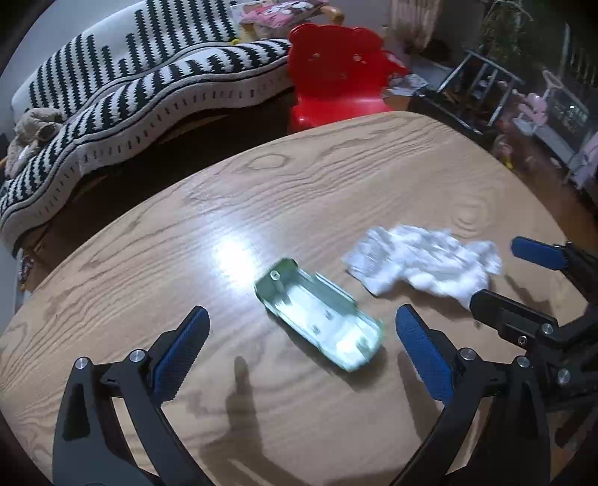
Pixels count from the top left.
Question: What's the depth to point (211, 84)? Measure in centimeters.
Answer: The depth is 53.6 cm.

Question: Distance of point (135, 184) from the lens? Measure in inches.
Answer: The camera is 24.0 in from point (135, 184).

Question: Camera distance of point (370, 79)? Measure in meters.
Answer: Looks like 0.609 m.

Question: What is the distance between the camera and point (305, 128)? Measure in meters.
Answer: 0.548 m from the camera.

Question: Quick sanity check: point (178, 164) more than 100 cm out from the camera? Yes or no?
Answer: No.

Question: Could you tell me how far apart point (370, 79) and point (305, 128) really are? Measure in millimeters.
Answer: The distance is about 346 mm.

